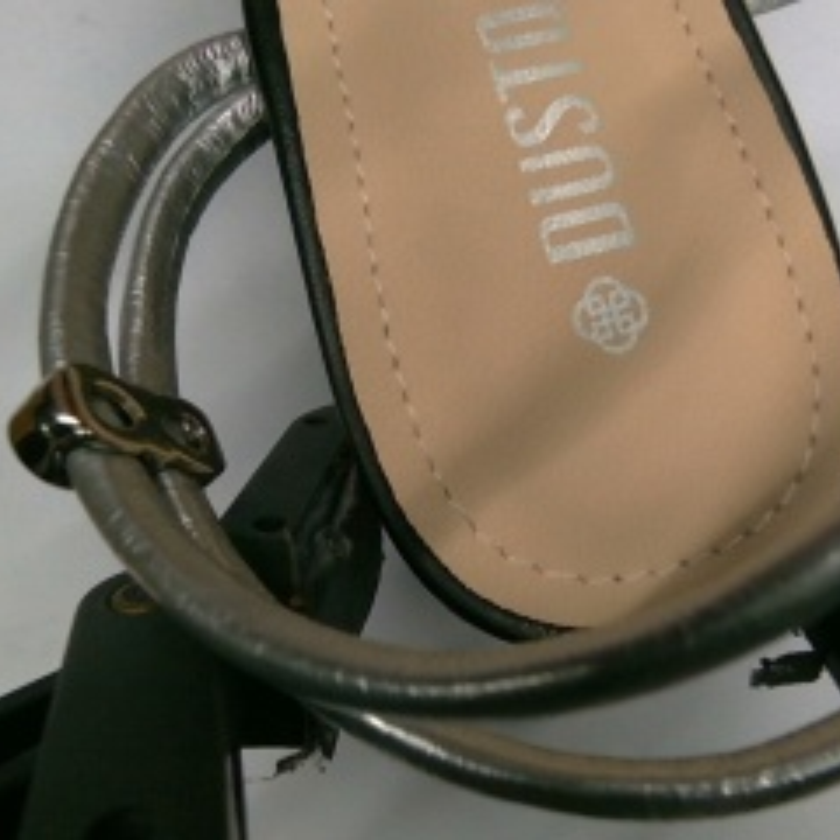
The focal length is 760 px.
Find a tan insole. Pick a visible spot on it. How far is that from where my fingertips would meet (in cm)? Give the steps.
Where the fingertips would meet: pixel (576, 463), depth ≈ 11.2 cm
Tan insole: pixel (596, 323), depth ≈ 7.3 cm
Forward = object depth − fingertip depth = 7.3 − 11.2 = -3.9 cm
Right of the fingertips ≈ -0.2 cm
Down from the fingertips ≈ -1.6 cm
Straight-line distance = √(forward² + right² + down²) = √((-3.9)² + (-0.2)² + (-1.6)²) = 4.2 cm
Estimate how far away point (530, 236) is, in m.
0.074
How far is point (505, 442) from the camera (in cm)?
7.1
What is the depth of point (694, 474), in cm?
7.1
